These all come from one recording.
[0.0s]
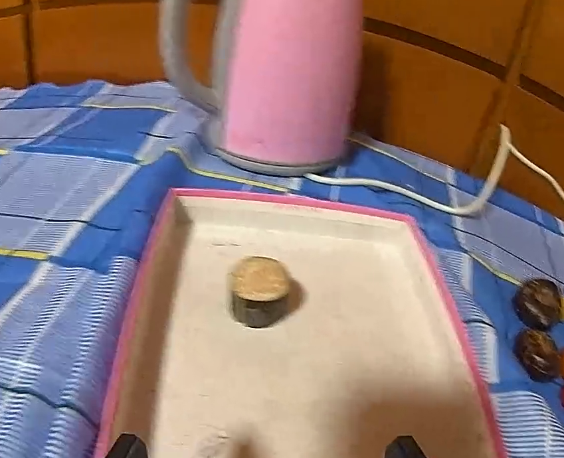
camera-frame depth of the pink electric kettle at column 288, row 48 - 0.325 metres
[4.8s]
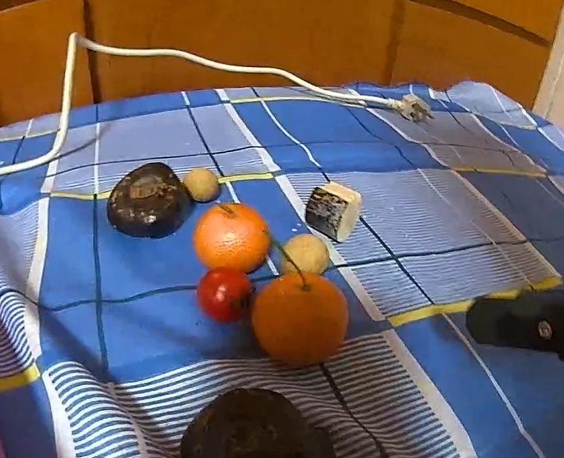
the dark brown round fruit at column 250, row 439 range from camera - 0.111 metres
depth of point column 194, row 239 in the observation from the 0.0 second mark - 0.294 metres
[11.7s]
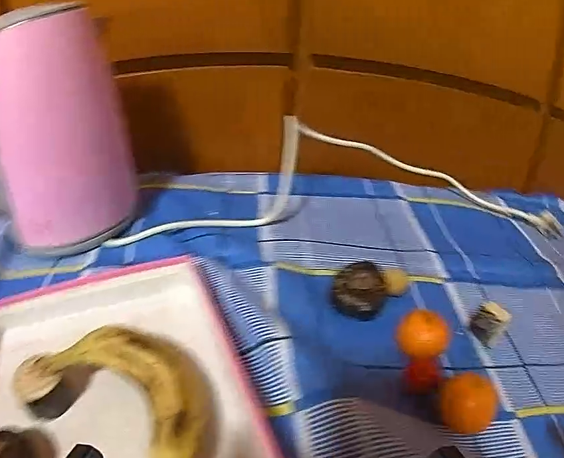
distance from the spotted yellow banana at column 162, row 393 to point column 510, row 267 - 0.375 metres
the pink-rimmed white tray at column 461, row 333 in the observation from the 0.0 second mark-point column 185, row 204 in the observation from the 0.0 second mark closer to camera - The pink-rimmed white tray at column 461, row 333 in the observation from the 0.0 second mark
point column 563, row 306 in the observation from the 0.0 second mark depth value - 0.299 metres
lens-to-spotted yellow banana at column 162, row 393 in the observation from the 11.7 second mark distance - 0.200 metres
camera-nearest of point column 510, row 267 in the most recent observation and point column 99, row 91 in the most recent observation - Point column 99, row 91 in the most recent observation
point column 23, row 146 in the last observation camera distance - 0.300 metres
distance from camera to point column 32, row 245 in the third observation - 0.349 metres
